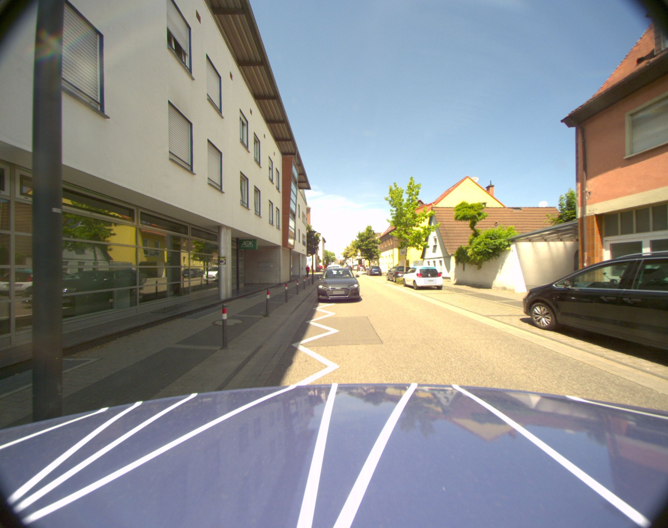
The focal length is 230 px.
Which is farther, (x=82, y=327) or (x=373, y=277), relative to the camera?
(x=373, y=277)

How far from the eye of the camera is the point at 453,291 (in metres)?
14.3

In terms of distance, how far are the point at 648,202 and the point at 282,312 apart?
38.4ft

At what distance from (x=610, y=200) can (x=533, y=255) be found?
4564mm

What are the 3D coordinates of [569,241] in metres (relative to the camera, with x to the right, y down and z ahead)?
(12.32, -1.31, 12.35)

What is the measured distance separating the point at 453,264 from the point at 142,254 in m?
32.9

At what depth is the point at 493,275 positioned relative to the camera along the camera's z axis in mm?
13583

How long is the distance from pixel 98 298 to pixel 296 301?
6.83 m

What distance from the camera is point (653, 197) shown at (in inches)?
264

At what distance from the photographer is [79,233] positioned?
5.99m

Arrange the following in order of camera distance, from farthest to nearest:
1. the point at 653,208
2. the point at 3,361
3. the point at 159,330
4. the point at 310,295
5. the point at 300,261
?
the point at 300,261
the point at 310,295
the point at 653,208
the point at 159,330
the point at 3,361

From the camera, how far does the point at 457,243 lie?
1955cm

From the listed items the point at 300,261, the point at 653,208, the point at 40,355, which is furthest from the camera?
the point at 300,261

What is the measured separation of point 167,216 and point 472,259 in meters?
15.6

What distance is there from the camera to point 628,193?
7.27 meters

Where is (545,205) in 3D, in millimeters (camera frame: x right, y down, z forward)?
(20178, -5799, 22466)

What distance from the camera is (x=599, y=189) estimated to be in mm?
8080

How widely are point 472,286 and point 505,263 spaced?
3.50 m

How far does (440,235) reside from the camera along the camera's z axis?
20.8 metres

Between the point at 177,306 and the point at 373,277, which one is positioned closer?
the point at 177,306

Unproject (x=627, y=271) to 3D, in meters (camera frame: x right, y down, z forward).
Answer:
(4.89, 0.08, 3.93)

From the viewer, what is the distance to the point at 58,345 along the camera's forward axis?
167 inches

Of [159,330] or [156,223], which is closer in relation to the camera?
[159,330]
